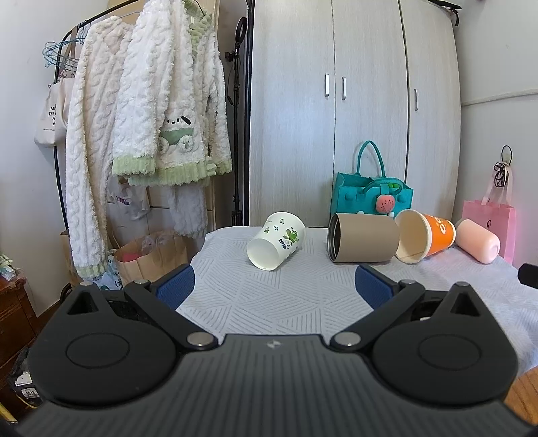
* **the white leaf-print cup near (276,241) measured length:** 9.7 centimeters.
* **the white leaf-print cup near (276,241) physical width:** 5.7 centimeters.
* **which nearer the white leaf-print cup near (276,241) or the worktop:** The worktop.
* **sensor-to-tan cup near (363,238) distance:** 34.1 centimeters.
* **distance the tan cup near (363,238) to the worktop near (269,302):** 16.3 centimeters.
